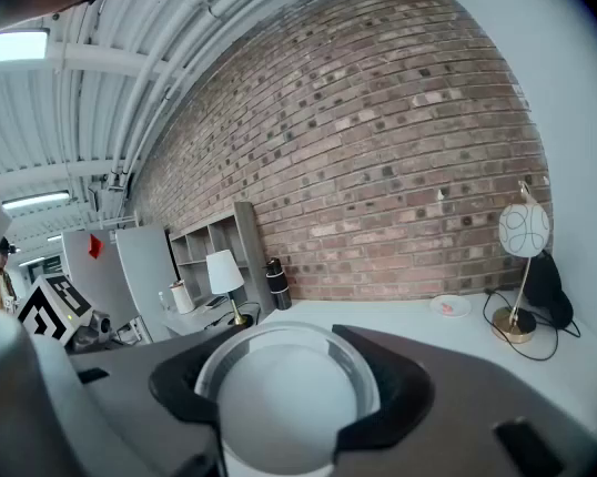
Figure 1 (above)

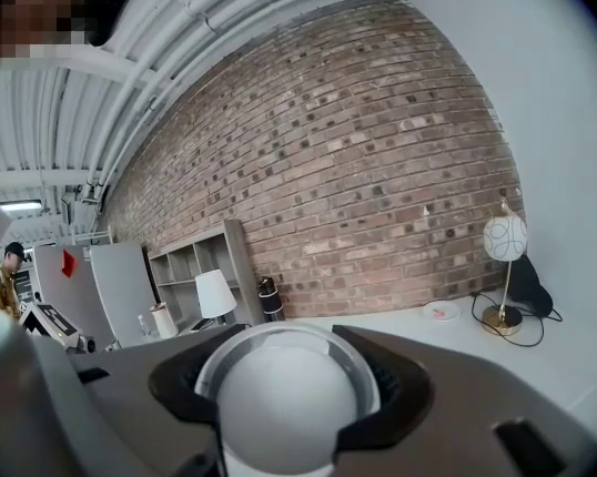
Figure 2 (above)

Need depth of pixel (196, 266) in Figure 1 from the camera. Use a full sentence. The z-distance from the camera to pixel (196, 266) in Figure 1 is 126.9 cm.
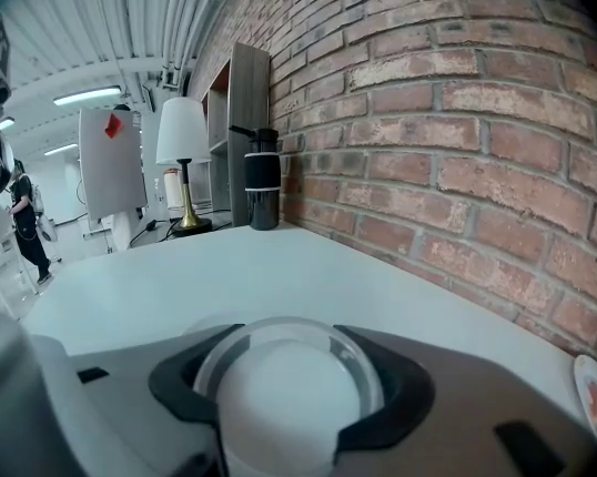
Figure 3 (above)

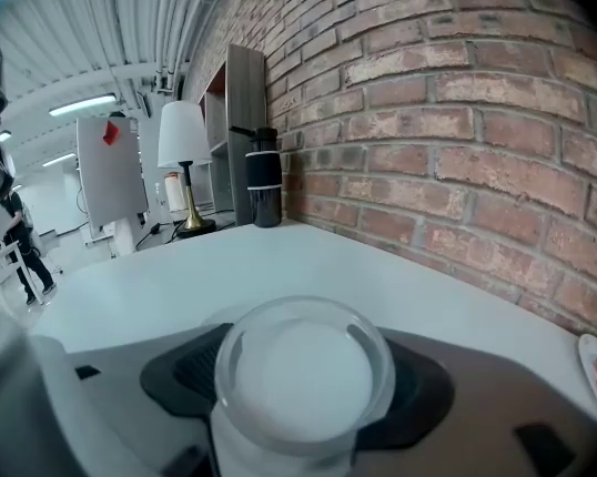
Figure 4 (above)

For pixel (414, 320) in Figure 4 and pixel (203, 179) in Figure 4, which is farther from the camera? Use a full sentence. Between pixel (414, 320) in Figure 4 and pixel (203, 179) in Figure 4, the one lying at greater depth is pixel (203, 179) in Figure 4.
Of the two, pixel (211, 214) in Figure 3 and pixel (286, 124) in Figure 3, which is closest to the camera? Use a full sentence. Of pixel (211, 214) in Figure 3 and pixel (286, 124) in Figure 3, nearest the camera position is pixel (286, 124) in Figure 3.
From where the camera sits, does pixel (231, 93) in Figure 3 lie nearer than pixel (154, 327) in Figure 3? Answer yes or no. No
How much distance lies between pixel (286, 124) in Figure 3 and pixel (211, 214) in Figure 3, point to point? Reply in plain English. Straight-line distance, pixel (286, 124) in Figure 3 to pixel (211, 214) in Figure 3: 45.0 cm.
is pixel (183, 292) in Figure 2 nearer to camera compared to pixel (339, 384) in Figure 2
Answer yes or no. No
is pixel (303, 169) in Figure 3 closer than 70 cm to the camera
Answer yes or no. Yes
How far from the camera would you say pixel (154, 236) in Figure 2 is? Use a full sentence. Seen from the camera, pixel (154, 236) in Figure 2 lies at a depth of 123.8 cm.
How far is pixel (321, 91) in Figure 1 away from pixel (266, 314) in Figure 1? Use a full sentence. The Euclidean distance from pixel (321, 91) in Figure 1 to pixel (266, 314) in Figure 1 measures 111.2 cm.
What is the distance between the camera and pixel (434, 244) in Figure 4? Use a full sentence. From where the picture was taken, pixel (434, 244) in Figure 4 is about 23.7 cm away.
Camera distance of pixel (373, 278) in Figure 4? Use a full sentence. Relative to the camera, pixel (373, 278) in Figure 4 sits at a depth of 22.8 cm.
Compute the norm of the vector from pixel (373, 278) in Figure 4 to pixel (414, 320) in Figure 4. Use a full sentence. Between pixel (373, 278) in Figure 4 and pixel (414, 320) in Figure 4, the distance is 8.3 cm.
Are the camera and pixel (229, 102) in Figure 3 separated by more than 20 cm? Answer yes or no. Yes
